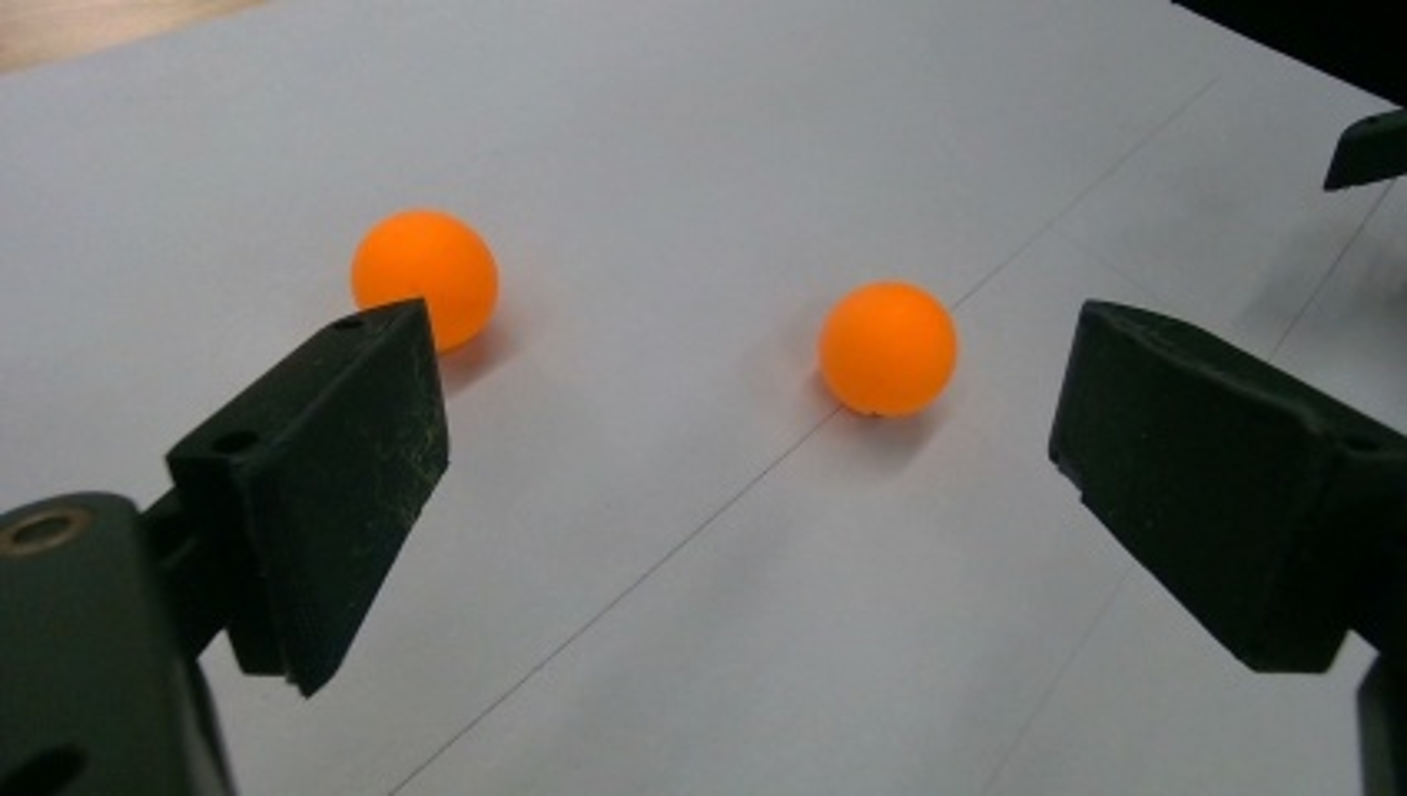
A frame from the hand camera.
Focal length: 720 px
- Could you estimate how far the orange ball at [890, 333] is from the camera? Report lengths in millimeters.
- 198 millimeters
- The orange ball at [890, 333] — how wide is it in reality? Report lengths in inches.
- 1.5 inches
